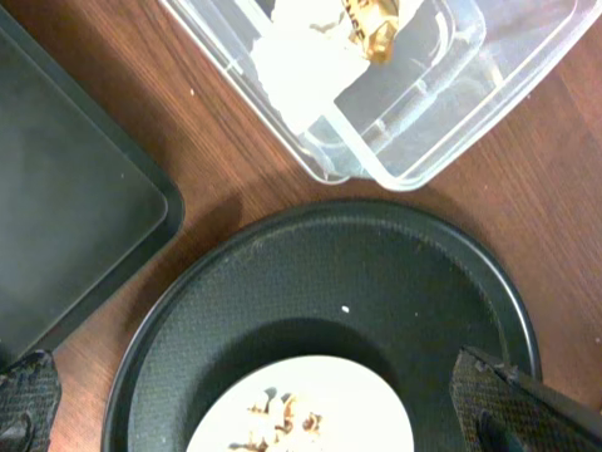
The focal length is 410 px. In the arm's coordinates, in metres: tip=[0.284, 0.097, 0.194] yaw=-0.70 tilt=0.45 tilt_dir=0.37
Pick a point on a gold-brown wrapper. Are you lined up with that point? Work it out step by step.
Gold-brown wrapper: pixel (371, 35)
Spot straight below the gripper: (192, 255)
Error right in the image ≈ 0.114 m
Error up in the image ≈ 0.151 m
Image right, in the arm's axes = (cos(yaw), sin(yaw)) = (cos(-0.70), sin(-0.70)) = (0.765, -0.644)
Image up, in the arm's axes = (-sin(yaw), cos(yaw)) = (0.644, 0.765)
Move = error right · image right + error up · image up = 0.114 · (0.765, -0.644) + 0.151 · (0.644, 0.765) = (0.184, 0.042) m
Goal = tip + move = (0.284, 0.097) + (0.184, 0.042) = (0.468, 0.139) m
Length of the move = √(0.184² + 0.042²) = 0.189 m
Lined up (within 0.02 m)? 0.189 ≥ 0.02, so no
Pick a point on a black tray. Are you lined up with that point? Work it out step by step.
Black tray: pixel (351, 280)
Spot straight below the gripper: (192, 255)
Error right in the image ≈ 0.125 m
Error up in the image ≈ -0.021 m
Image right, in the arm's axes = (cos(yaw), sin(yaw)) = (cos(-0.70), sin(-0.70)) = (0.765, -0.644)
Image up, in the arm's axes = (-sin(yaw), cos(yaw)) = (0.644, 0.765)
Move = error right · image right + error up · image up = 0.125 · (0.765, -0.644) + (-0.021) · (0.644, 0.765) = (0.082, -0.097) m
Goal = tip + move = (0.284, 0.097) + (0.082, -0.097) = (0.366, 0.000) m
Length of the move = √(0.082² + (-0.097)²) = 0.127 m
Lined up (within 0.02 m)? 0.127 ≥ 0.02, so no
